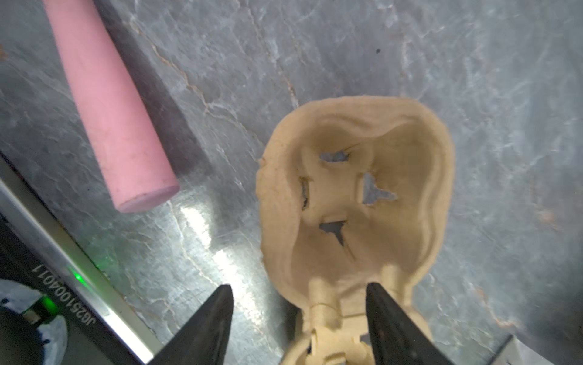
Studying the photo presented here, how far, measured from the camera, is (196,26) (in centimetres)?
11.4

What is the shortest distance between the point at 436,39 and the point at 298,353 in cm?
21.1

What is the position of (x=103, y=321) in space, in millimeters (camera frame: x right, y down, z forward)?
(-105, 73, 112)

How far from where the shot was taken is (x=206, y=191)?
5.07 inches

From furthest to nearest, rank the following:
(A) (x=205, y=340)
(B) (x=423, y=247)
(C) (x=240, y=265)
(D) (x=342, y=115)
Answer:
(C) (x=240, y=265) > (B) (x=423, y=247) > (D) (x=342, y=115) > (A) (x=205, y=340)

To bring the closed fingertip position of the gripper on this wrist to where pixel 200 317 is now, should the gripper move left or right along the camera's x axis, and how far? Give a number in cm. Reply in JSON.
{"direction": "left", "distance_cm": 3.2}

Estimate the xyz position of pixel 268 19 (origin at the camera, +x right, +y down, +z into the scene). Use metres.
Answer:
(-0.016, -0.088, 0.121)

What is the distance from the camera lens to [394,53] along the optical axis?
14.2 cm

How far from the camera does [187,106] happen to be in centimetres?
11.9

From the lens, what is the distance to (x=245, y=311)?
0.483ft

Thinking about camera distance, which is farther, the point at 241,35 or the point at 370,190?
the point at 370,190

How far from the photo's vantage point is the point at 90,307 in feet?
0.363

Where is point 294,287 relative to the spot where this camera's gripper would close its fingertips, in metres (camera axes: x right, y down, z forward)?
(0.000, 0.000, 0.010)

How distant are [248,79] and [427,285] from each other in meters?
0.216

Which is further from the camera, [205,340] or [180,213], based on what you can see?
[180,213]

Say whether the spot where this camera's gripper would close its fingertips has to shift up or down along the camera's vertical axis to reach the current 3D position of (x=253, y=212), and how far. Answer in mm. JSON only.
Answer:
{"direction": "up", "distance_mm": 30}

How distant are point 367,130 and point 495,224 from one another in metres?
0.191

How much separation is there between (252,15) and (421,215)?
0.469 feet

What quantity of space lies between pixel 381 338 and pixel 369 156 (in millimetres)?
95

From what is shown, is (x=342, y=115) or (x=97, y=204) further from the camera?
(x=97, y=204)

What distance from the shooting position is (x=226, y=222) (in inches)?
5.31

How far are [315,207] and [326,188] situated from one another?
0.050 feet

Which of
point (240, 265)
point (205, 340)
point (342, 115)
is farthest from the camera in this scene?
point (240, 265)

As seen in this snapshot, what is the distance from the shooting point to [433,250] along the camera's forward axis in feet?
0.365

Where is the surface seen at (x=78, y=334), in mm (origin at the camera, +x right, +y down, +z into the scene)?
(-106, 70, 100)

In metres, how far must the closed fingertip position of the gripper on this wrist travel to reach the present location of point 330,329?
0.033

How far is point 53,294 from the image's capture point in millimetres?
106
